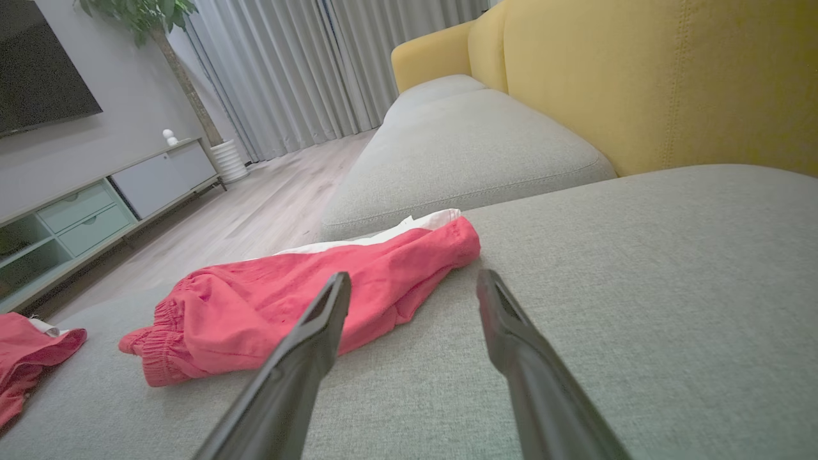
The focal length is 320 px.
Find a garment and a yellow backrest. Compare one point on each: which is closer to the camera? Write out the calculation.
Garment: pixel (225, 315), depth ≈ 24.1 cm
Yellow backrest: pixel (677, 78), depth ≈ 40.2 cm
Compare the depths: 24.1 < 40.2
Closer to the camera: garment
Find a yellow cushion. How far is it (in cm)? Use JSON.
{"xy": [487, 36], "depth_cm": 149.9}
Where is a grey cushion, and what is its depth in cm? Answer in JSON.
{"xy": [473, 152], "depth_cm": 60.9}
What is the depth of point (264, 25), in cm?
301.7
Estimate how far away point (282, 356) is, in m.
0.08
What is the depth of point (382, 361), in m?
0.21
